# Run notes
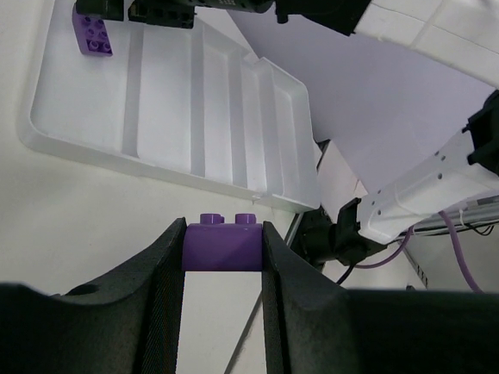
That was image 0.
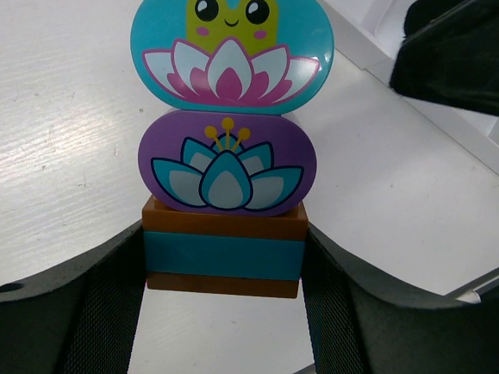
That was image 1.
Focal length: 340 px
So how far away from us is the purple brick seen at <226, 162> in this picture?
12.1 cm

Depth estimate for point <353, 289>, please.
7.8 cm

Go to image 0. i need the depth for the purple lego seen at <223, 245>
12.9 cm

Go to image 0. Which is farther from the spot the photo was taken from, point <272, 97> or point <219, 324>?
Point <272, 97>

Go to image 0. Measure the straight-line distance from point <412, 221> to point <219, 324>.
29.3 cm

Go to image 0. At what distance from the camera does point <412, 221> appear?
45.8 cm

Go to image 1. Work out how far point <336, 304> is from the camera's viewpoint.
9.1 cm

